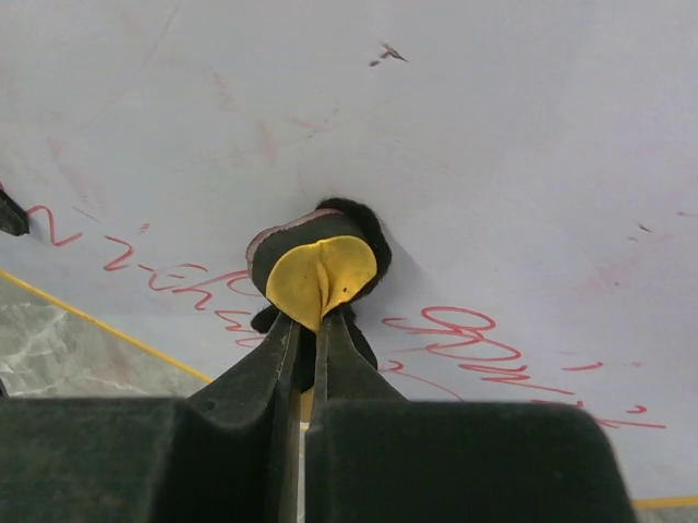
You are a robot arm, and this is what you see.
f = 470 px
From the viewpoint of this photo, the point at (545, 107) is 0.098 metres away.
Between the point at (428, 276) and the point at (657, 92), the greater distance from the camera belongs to the point at (428, 276).
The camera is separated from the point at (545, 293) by 0.139 metres.
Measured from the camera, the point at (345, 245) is 0.127 metres away.
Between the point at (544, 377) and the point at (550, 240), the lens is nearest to the point at (550, 240).
